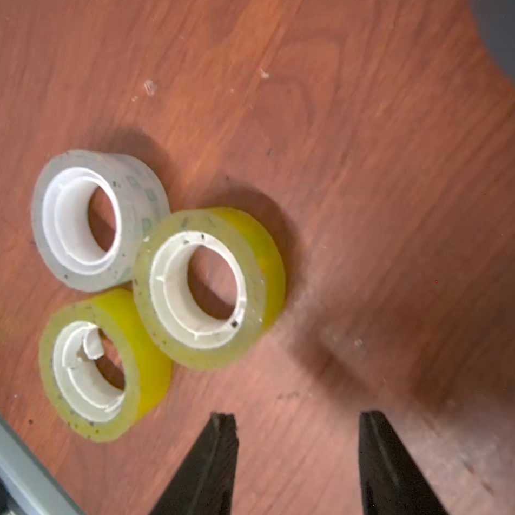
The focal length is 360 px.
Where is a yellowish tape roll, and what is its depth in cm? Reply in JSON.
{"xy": [98, 408], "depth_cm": 13.6}
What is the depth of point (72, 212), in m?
0.14
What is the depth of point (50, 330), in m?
0.14
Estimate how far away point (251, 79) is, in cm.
12.1
